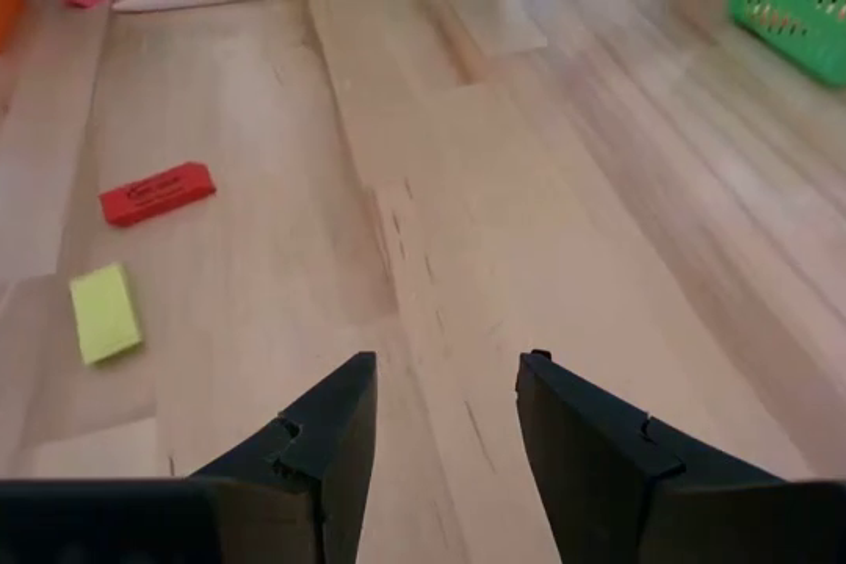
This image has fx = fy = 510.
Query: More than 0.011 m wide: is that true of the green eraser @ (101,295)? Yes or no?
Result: Yes
